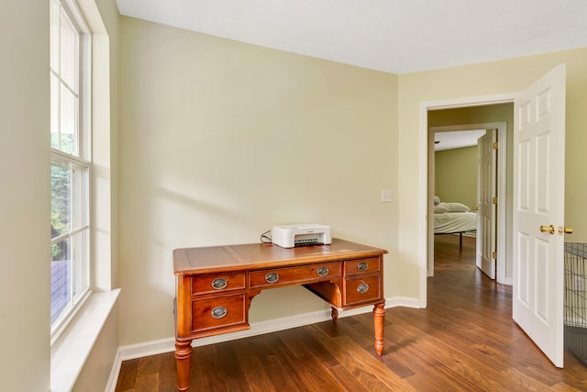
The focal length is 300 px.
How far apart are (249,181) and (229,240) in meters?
0.49

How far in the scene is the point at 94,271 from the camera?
1.73 metres

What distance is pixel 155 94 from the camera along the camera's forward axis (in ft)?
6.84

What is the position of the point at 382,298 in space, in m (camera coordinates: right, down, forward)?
(0.63, 0.73, 2.12)

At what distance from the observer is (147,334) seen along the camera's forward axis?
206cm

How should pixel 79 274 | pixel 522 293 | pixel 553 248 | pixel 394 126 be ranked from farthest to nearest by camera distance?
pixel 394 126
pixel 522 293
pixel 553 248
pixel 79 274

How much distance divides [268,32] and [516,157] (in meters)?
2.27

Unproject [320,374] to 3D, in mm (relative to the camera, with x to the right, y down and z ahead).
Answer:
(169, 1113, 1874)

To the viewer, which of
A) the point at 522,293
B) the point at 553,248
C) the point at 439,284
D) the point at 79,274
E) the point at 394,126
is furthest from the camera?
the point at 439,284

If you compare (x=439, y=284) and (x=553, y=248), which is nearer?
(x=553, y=248)

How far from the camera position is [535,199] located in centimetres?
220

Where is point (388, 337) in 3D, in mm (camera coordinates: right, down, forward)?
(743, 1105, 2344)

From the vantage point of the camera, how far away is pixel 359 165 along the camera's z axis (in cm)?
283

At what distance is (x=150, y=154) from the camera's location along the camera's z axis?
208cm

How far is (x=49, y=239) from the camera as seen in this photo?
0.92 meters

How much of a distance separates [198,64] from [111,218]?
1.24 metres

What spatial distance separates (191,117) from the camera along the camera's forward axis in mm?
2184

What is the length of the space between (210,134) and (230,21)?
789 mm

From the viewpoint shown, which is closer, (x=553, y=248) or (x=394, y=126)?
(x=553, y=248)

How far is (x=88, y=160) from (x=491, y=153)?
171 inches

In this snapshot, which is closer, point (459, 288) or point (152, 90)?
point (152, 90)

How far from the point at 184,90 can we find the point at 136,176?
2.31 ft

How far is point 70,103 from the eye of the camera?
1.49 metres
